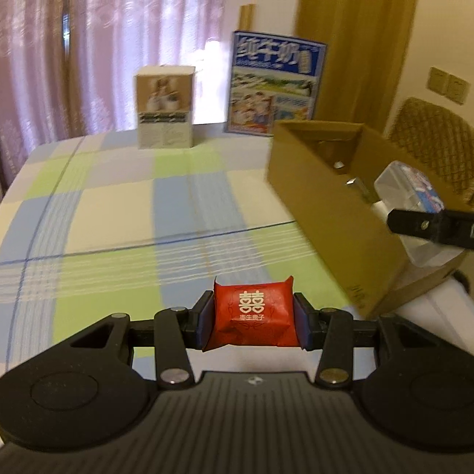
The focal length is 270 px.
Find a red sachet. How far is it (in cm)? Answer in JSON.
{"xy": [252, 315], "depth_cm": 12.9}
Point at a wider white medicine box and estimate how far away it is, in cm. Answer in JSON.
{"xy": [163, 88], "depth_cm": 48.9}
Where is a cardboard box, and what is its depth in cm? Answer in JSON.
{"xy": [366, 259], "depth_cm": 28.8}
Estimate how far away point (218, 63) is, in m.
1.256
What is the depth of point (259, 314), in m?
0.128
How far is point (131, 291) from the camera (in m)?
0.309
